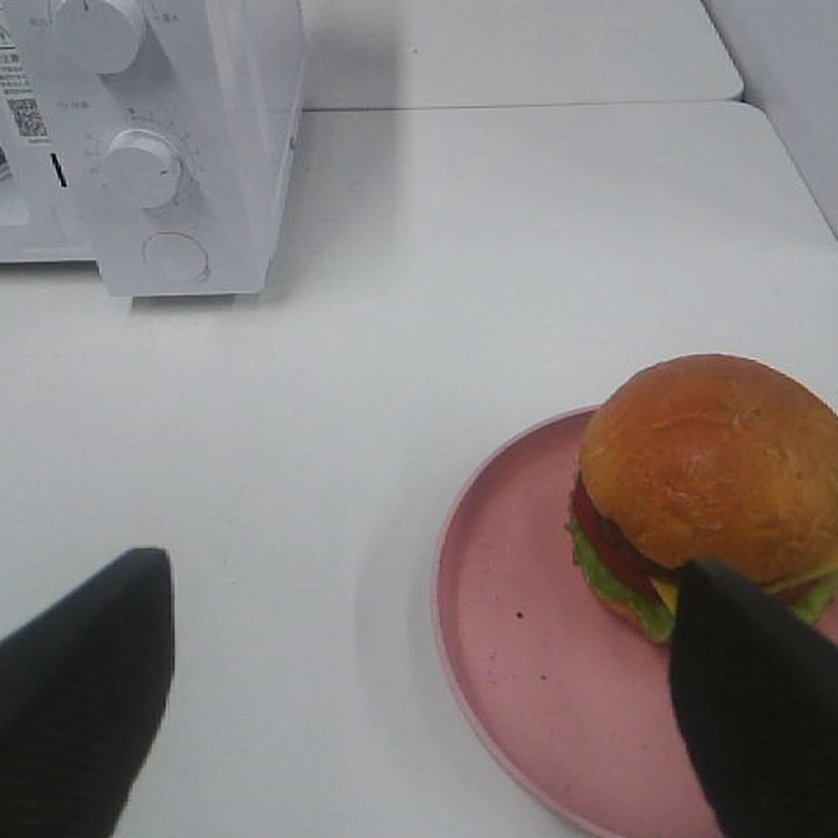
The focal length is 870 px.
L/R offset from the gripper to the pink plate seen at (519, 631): Right 0.042 meters.
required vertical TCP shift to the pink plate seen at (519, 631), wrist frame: Down 0.159 meters.
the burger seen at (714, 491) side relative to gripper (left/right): Right.
